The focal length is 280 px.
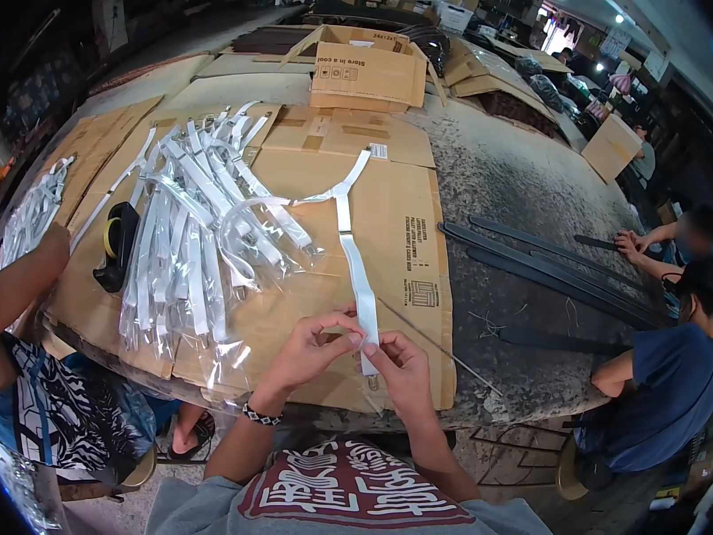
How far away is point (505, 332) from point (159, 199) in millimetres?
829

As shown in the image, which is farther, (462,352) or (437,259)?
(437,259)

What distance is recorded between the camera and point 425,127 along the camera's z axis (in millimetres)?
855

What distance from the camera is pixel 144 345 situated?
1.264ft

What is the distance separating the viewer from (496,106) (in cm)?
99.3

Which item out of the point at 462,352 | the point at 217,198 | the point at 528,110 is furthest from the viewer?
the point at 528,110

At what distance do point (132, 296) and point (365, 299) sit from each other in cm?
44.8

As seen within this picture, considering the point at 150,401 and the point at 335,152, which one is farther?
the point at 335,152

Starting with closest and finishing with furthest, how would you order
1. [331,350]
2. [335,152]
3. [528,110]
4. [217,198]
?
[331,350]
[217,198]
[335,152]
[528,110]

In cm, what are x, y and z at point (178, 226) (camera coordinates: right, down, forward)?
(-38.0, -8.9, 49.2)

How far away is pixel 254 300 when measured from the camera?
47.8 centimetres

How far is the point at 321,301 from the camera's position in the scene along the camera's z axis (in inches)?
19.69

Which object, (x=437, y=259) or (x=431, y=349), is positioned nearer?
(x=431, y=349)

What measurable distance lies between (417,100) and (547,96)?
4.848 ft

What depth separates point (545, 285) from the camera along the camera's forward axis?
60.1 cm

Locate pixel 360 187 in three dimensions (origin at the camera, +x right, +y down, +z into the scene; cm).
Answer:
(0.9, -19.4, 64.7)

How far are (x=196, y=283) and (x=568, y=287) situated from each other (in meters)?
0.921

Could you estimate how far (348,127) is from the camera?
0.777 m

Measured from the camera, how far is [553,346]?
52.1 cm

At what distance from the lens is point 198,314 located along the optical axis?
0.419 metres

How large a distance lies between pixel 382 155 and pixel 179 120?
29.66 inches

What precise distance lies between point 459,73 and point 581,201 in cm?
87.8

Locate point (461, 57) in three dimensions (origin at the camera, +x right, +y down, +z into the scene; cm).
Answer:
(57.1, -119.5, 112.7)
